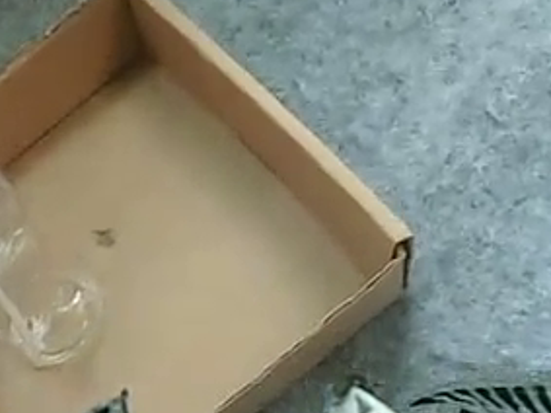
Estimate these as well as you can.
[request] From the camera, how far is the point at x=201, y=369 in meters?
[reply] 0.301 m
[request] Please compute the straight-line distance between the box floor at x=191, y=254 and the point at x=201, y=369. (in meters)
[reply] 0.044 m
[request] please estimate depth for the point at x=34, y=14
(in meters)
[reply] 0.382 m
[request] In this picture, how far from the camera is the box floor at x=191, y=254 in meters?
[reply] 0.321 m
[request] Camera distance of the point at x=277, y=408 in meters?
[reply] 0.292 m
